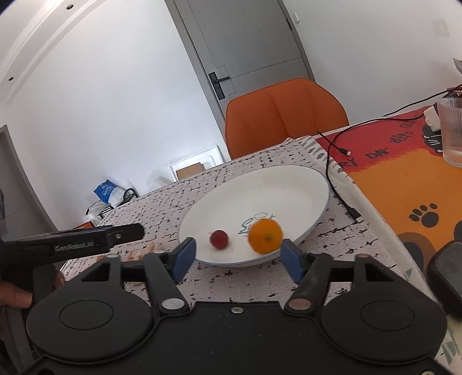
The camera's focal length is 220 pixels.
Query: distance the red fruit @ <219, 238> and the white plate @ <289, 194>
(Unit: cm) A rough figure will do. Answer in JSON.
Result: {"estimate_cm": 12}
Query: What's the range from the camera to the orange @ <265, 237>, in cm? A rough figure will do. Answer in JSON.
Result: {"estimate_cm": 23}
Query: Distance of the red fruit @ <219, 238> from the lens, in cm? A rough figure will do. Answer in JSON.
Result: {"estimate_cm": 26}
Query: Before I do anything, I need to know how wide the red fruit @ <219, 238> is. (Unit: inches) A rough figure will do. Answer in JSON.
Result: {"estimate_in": 1}
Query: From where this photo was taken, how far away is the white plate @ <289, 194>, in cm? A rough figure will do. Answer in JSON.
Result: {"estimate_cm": 31}
